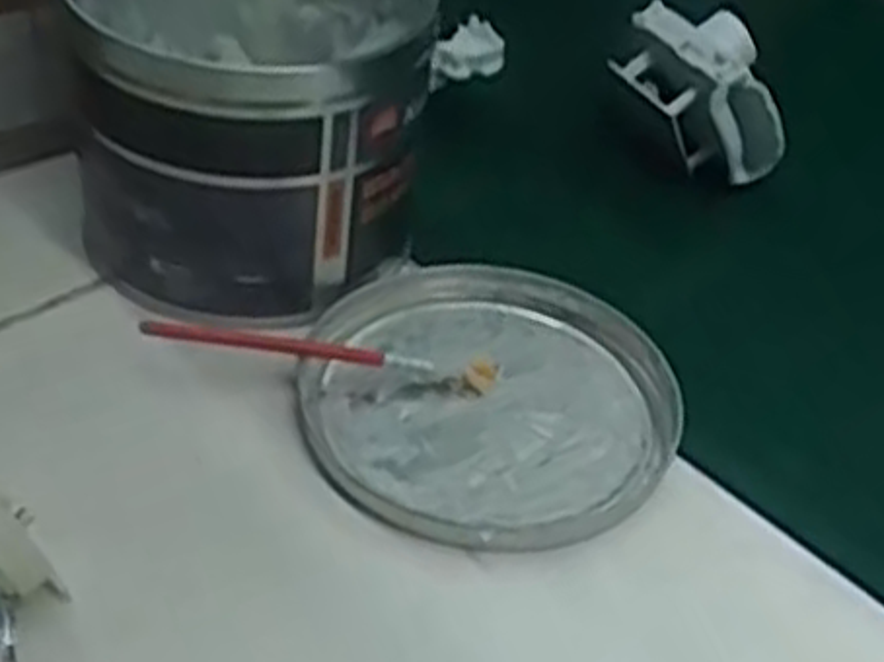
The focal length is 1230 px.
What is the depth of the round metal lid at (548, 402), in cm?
43.3
